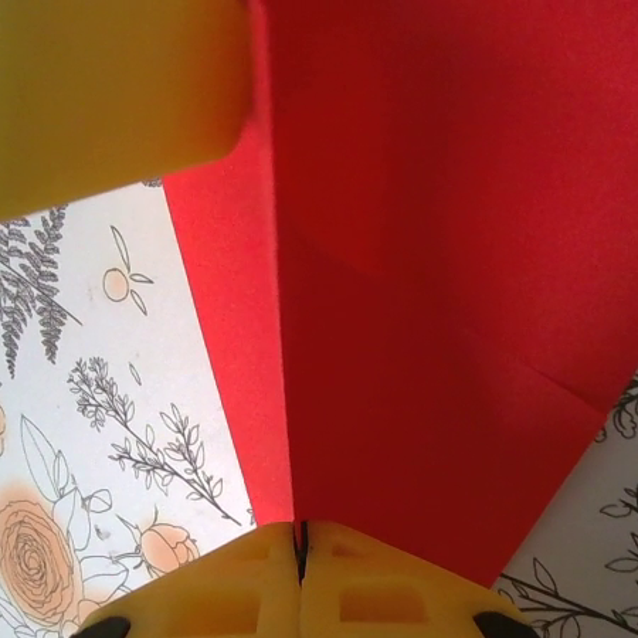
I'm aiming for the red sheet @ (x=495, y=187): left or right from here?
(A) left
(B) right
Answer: (B) right
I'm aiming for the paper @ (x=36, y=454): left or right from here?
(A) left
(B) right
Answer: (A) left
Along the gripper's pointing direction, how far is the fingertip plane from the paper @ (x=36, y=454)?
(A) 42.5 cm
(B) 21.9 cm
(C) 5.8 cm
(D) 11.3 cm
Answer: (C) 5.8 cm
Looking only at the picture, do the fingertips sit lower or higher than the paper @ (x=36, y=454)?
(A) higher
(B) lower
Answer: (B) lower
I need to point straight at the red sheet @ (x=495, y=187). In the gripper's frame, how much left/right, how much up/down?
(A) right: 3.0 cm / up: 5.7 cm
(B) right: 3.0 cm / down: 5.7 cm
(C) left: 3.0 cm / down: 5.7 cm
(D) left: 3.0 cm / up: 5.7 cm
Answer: (A) right: 3.0 cm / up: 5.7 cm
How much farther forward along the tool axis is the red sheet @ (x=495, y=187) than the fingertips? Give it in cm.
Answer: 1.6 cm
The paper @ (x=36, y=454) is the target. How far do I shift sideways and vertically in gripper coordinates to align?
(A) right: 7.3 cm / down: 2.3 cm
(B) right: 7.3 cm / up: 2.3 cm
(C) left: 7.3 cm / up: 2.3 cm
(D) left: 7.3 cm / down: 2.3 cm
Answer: (D) left: 7.3 cm / down: 2.3 cm
